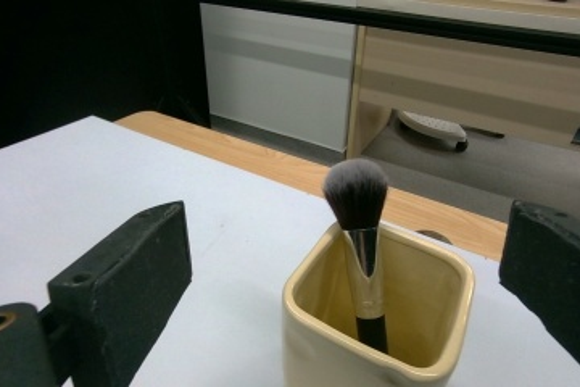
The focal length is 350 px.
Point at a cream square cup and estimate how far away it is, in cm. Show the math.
Pixel: (329, 360)
Endpoints: (282, 304), (469, 304)
Span in the image = 469 − 282 = 187 px
True span ≈ 8.6 cm
Distance from the camera = focal length × true span ÷ span in the image = 350 × 8.6 ÷ 187 = 16.1 cm
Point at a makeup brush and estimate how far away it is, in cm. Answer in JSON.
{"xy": [355, 186], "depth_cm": 18.0}
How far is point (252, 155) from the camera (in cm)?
52.1
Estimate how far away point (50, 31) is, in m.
1.072
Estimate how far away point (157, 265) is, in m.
0.076
